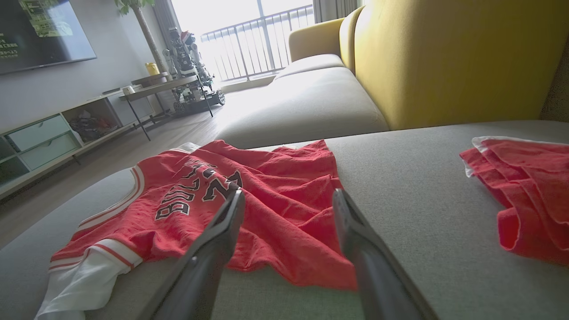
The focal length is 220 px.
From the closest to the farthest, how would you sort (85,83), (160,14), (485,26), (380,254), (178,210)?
(380,254) → (178,210) → (485,26) → (85,83) → (160,14)

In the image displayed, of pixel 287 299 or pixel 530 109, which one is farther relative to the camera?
pixel 530 109

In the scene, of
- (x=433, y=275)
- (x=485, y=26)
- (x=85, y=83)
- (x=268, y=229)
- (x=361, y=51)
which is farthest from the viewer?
(x=85, y=83)

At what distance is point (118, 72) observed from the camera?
8.958 ft

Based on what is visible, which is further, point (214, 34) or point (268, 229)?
point (214, 34)

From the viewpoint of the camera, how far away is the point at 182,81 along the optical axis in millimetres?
2261

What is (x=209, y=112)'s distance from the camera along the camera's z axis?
284.3 cm

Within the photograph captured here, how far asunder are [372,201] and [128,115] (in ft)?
9.684

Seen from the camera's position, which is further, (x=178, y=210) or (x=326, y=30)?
(x=326, y=30)

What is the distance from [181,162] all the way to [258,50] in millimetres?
3922

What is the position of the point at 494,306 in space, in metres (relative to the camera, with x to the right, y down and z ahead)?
(0.150, 0.092, 0.149)

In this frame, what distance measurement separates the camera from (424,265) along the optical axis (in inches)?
7.28

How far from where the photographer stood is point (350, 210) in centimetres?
9.5

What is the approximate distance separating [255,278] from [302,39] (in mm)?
2938

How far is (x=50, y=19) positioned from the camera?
1.933 meters

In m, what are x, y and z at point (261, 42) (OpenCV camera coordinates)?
(-0.395, -2.269, 3.643)

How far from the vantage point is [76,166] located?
2046 millimetres

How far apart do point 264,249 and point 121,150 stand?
2.603 metres

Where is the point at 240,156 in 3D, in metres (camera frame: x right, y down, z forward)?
(-0.082, -0.039, 0.401)

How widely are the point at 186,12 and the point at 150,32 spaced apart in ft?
3.135

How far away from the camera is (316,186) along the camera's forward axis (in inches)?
10.93

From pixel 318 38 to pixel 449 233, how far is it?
285.1cm

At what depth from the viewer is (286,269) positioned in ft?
0.658
